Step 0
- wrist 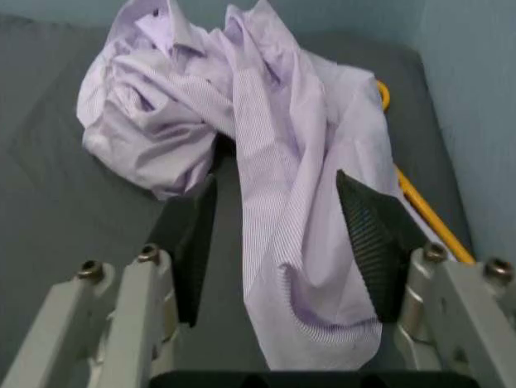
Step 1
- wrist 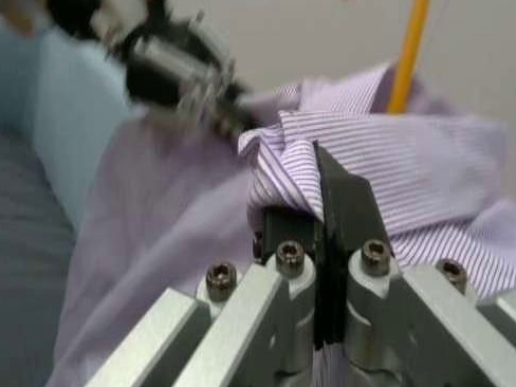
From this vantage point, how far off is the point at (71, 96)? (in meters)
1.153

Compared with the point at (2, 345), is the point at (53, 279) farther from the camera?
yes

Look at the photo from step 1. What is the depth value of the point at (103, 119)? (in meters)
1.046

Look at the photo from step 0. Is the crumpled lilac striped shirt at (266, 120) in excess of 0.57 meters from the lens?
no

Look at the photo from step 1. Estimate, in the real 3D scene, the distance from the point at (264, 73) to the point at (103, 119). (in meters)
0.514

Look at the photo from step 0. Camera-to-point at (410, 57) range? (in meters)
0.506

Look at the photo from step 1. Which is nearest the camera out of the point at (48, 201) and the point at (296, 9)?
point at (296, 9)

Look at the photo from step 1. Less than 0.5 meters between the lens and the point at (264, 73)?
no

